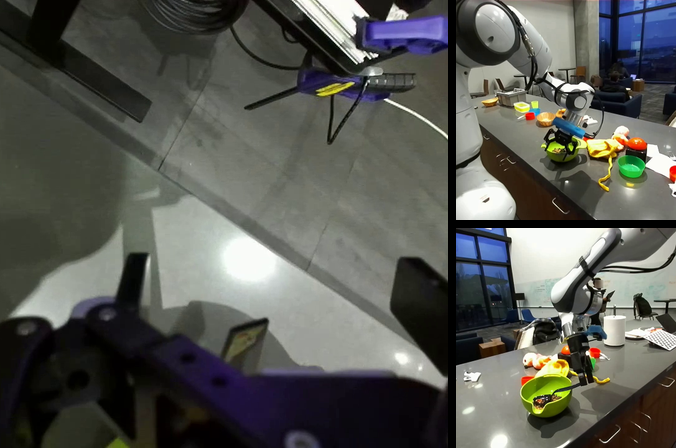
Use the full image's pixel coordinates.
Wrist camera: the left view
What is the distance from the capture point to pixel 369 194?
1668 mm

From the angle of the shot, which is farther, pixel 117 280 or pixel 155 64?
pixel 155 64

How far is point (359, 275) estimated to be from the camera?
64.61 inches

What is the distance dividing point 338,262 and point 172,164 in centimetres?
69.3

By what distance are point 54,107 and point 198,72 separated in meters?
1.122

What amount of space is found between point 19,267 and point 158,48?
3.695 ft

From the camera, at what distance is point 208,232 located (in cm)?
28.0

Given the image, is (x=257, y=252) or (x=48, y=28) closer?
(x=257, y=252)

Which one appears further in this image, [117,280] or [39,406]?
[117,280]

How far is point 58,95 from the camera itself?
42.97 inches

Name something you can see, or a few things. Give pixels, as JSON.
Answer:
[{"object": "bowl", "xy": [117, 443]}]

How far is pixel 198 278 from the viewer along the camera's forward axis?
0.906 ft

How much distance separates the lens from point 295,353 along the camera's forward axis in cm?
31.5

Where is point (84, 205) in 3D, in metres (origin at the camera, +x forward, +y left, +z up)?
(0.241, 0.075, 0.010)

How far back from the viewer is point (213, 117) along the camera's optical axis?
51.96 inches

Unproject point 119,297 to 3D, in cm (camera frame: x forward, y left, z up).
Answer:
(12.4, 2.9, -2.0)

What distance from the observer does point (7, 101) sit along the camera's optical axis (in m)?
0.221

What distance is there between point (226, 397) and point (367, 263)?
65.46 inches
